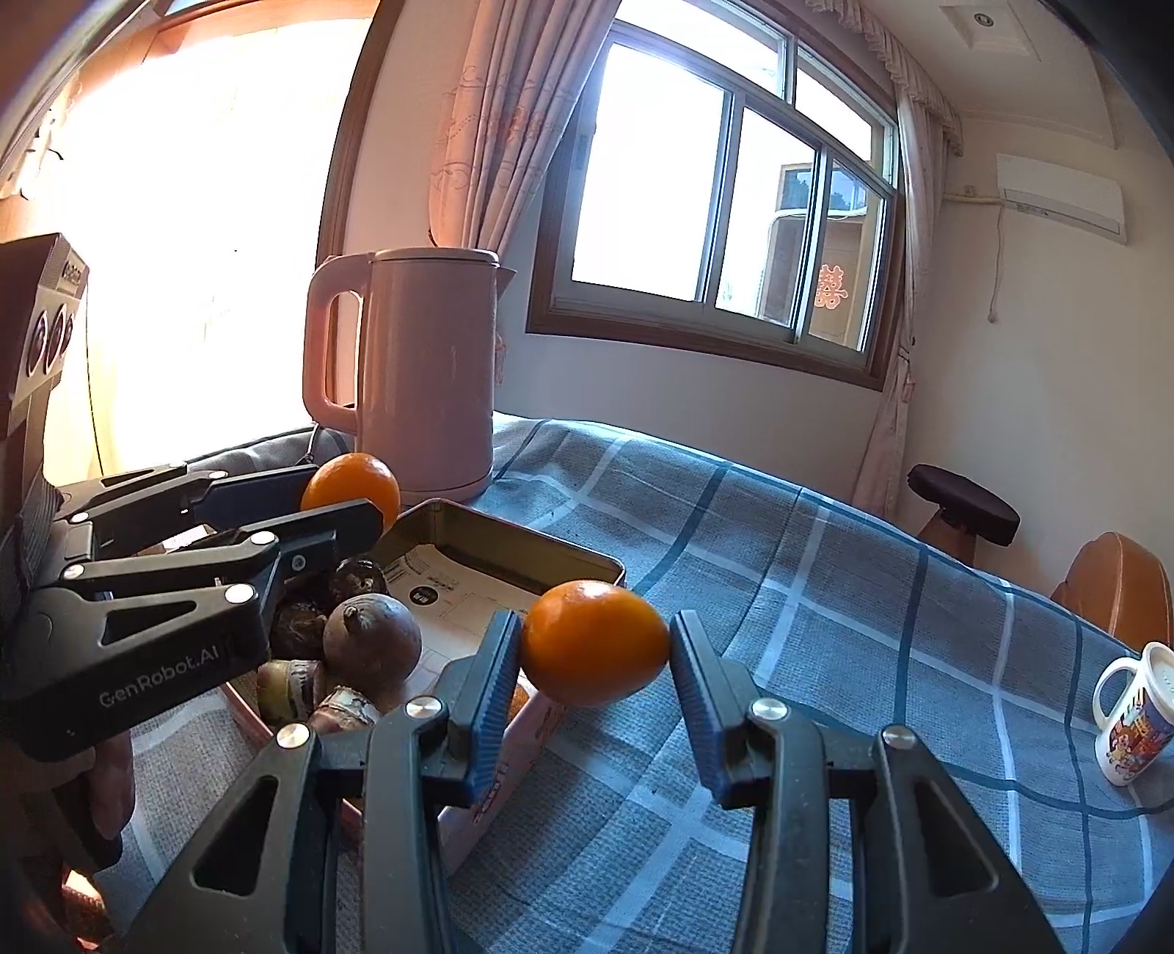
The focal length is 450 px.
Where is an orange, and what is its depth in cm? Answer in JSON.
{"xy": [593, 641], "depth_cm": 10.6}
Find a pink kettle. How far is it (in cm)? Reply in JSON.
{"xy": [422, 412], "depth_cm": 37.1}
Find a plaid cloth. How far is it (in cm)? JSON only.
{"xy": [845, 617], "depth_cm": 30.4}
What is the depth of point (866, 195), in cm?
149.8
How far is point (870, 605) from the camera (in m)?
0.31
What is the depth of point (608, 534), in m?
0.38
